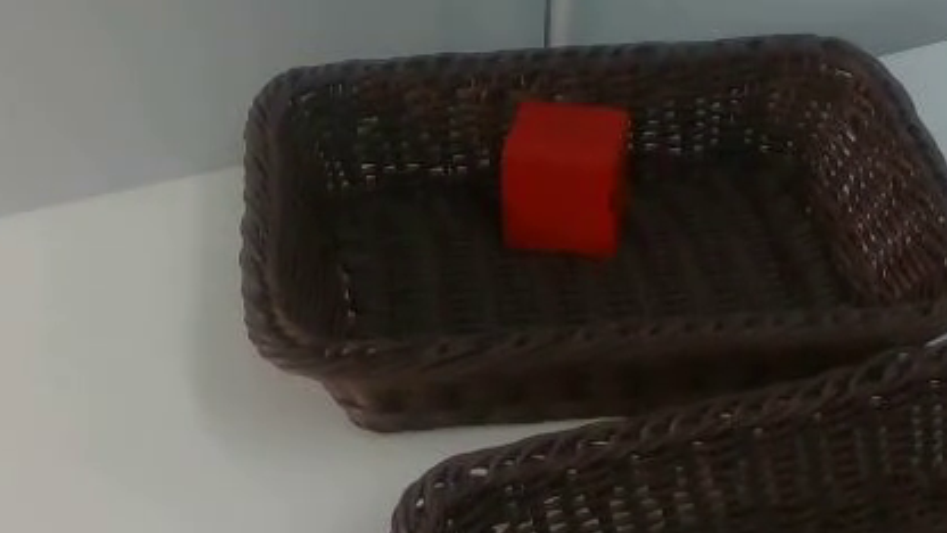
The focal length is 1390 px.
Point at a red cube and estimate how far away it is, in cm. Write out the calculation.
Position in the image: (565, 151)
Edge pixels: (557, 251), (568, 106)
Span in pixels = √((568 − 557)² + (251 − 106)²) = 145 px
True span ≈ 6.4 cm
Depth = focal length × true span ÷ span in pixels = 1390 × 6.4 ÷ 145 = 61.4 cm
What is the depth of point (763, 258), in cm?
62.5
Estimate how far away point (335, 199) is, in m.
0.64
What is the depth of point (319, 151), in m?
0.64
